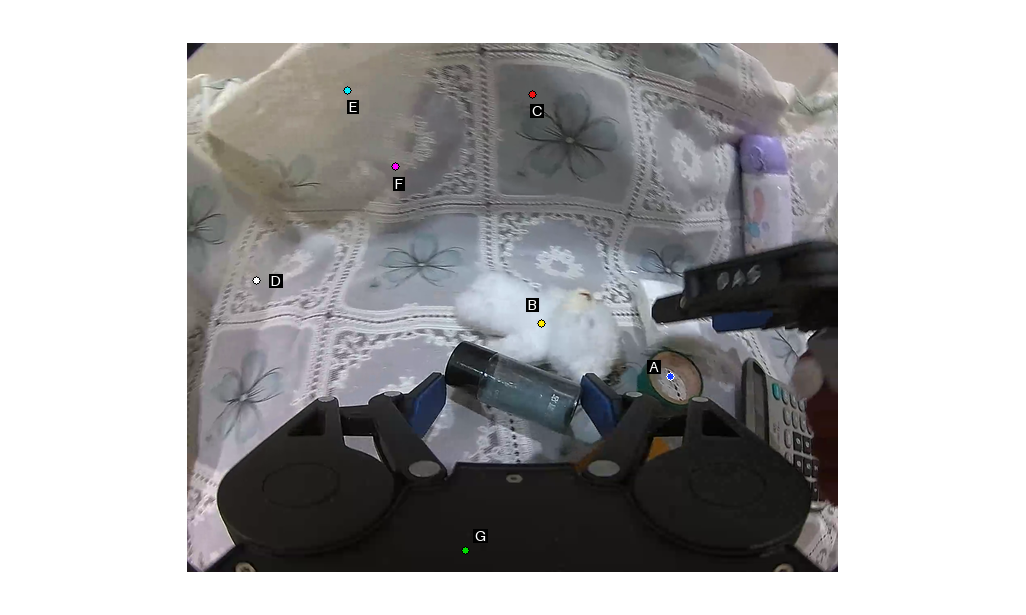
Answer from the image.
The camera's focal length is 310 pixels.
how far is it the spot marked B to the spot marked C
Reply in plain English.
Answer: The distance separating the spot marked B and the spot marked C is roughly 0.155 metres.
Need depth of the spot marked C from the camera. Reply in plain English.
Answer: The spot marked C has a depth from the camera of 0.171 metres.
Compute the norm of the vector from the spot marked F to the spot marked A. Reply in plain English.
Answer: As the crow flies, the spot marked F to the spot marked A is 0.257 metres.
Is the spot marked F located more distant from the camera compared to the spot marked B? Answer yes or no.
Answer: Yes.
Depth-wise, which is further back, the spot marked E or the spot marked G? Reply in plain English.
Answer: Seen from the camera, of the spot marked E and the spot marked G the further one is the spot marked E.
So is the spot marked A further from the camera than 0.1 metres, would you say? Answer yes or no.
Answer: Yes.
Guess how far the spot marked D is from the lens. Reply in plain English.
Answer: The distance from the camera to the spot marked D is 0.192 metres.
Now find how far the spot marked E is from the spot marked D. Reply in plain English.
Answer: A string stretched from the spot marked D to the spot marked E would measure 0.174 metres.
